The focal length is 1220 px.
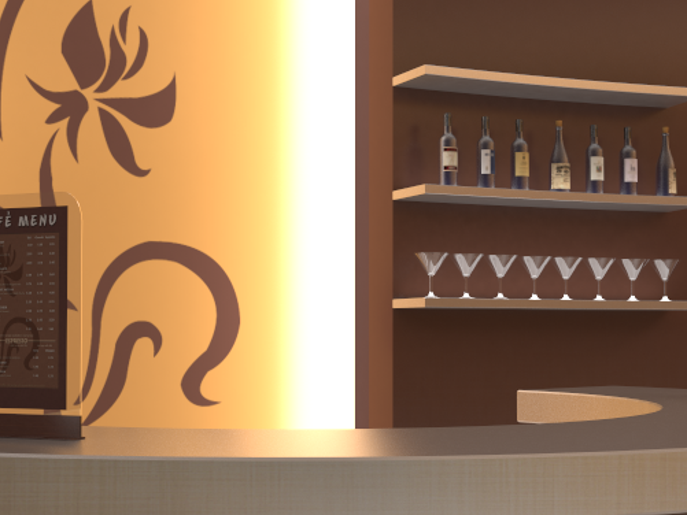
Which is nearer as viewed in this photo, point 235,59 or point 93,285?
point 93,285

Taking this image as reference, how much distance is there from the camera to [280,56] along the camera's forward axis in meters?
5.39

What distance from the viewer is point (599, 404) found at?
11.5 ft

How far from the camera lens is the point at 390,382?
4.72 m

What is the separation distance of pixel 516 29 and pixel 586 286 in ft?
3.60

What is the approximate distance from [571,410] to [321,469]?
80.1 inches

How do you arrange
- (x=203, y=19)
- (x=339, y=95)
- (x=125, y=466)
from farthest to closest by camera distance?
(x=339, y=95) > (x=203, y=19) > (x=125, y=466)

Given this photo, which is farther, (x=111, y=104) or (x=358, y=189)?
(x=358, y=189)

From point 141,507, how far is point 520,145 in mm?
3351

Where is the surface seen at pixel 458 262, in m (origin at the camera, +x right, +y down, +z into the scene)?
(0.44, 0.02, 4.70)

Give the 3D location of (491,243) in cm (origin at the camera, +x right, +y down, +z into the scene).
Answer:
(60, -6, 492)

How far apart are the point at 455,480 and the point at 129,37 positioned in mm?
3612

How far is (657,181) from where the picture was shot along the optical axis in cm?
507

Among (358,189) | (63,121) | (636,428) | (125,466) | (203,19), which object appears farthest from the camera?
(358,189)

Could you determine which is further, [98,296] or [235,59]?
[235,59]

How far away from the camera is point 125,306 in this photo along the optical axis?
491 centimetres

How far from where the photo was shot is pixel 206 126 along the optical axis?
516 cm

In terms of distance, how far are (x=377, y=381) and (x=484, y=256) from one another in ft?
2.12

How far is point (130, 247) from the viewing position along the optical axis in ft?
16.2

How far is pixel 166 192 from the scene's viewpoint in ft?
16.5

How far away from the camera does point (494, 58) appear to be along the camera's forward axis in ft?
16.3

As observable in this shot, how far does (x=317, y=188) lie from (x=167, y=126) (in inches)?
30.2

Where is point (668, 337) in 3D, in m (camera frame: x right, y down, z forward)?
(1.38, 0.34, 5.18)
